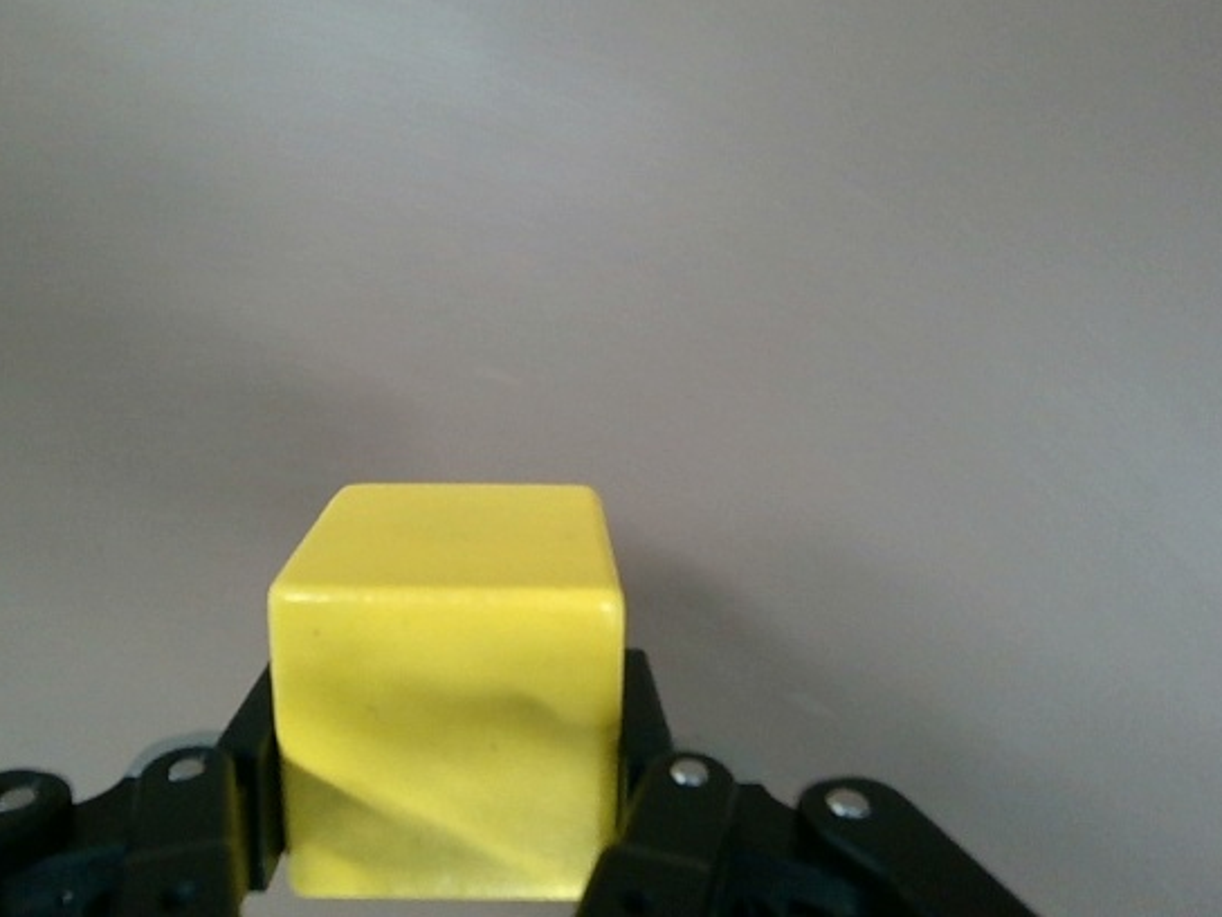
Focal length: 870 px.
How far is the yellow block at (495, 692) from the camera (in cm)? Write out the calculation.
Physical size ≈ 4.9 cm
Edges: (275, 692), (621, 692)
Size in the image = 621 - 275 = 346 px
Depth = focal length · physical size / size in the image = 870 · 4.9 / 346 = 12.3 cm
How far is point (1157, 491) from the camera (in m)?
0.235
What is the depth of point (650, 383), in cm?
25.0
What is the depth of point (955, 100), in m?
0.236
